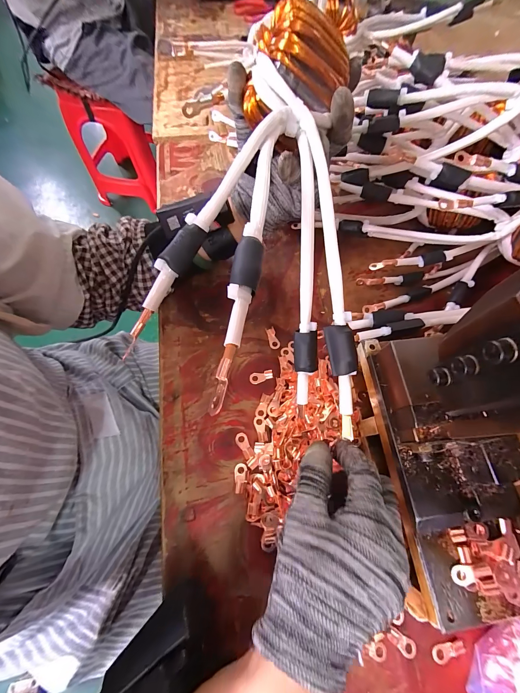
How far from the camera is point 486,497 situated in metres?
0.193

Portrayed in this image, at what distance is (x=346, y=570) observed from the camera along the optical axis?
0.487 feet

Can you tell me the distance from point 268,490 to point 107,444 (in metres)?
0.195

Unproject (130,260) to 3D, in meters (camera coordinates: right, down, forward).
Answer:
(-0.134, -0.091, 0.287)

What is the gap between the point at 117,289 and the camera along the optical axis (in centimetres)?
29.3

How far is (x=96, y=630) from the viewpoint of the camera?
32.3cm

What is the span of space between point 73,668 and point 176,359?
35.1cm

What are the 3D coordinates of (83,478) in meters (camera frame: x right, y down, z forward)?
(-0.185, 0.138, 0.301)

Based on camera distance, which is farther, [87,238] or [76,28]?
[76,28]

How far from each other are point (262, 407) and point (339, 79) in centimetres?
27.9

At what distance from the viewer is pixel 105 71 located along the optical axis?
2.869 feet

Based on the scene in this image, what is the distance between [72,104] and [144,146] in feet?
0.796

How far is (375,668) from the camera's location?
0.215 m

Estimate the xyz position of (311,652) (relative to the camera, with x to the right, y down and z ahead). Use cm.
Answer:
(2.6, 15.3, 14.1)

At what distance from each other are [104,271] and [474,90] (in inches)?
16.04

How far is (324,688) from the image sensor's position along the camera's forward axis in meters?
0.137

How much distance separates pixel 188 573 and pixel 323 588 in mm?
139

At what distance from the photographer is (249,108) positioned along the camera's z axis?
0.213 metres

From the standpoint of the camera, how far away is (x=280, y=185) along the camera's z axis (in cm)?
26.4

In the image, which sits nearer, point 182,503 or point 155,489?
point 182,503

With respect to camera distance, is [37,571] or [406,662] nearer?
[406,662]

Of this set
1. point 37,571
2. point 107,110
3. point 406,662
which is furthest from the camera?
point 107,110

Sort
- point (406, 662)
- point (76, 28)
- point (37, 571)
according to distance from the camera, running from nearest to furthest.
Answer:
1. point (406, 662)
2. point (37, 571)
3. point (76, 28)
